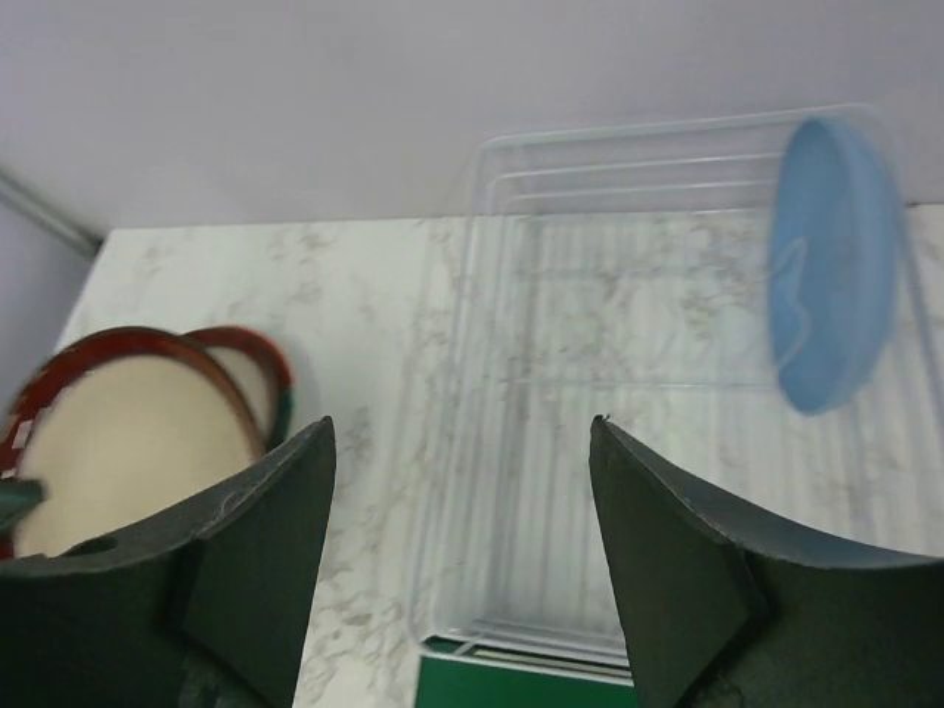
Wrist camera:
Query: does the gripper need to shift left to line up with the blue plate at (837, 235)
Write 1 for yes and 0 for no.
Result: 0
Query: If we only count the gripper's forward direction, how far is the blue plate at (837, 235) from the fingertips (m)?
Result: about 0.196 metres
